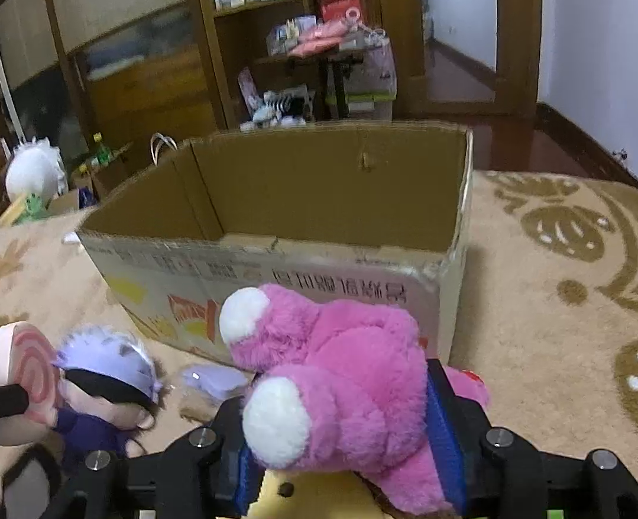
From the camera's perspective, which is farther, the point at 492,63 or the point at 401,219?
the point at 492,63

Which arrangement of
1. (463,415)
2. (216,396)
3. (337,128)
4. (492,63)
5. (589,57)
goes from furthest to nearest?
(492,63) → (589,57) → (337,128) → (216,396) → (463,415)

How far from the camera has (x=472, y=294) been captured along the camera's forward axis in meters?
0.248

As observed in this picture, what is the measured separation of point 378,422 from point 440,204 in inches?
7.93

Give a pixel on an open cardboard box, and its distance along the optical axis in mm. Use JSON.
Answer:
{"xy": [293, 260], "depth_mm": 142}

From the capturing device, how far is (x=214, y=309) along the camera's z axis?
19.4 centimetres

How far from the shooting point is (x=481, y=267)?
0.268m

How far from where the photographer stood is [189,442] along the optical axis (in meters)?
0.073

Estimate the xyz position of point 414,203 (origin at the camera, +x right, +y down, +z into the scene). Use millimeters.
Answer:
(71, -42, 264)

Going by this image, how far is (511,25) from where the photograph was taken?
1415mm

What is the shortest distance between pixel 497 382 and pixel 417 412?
0.127 metres

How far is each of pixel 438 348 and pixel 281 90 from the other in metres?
1.502

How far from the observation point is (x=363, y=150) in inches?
10.01

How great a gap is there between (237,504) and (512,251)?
28.5 cm

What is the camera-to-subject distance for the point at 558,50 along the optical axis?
1.362 meters

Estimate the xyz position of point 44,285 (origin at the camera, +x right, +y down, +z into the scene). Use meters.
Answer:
(-0.365, 0.029, 0.380)

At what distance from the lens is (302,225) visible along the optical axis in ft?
1.063

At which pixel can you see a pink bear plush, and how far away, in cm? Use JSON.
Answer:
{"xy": [352, 384], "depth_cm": 8.9}

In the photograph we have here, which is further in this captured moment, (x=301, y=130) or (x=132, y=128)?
(x=132, y=128)
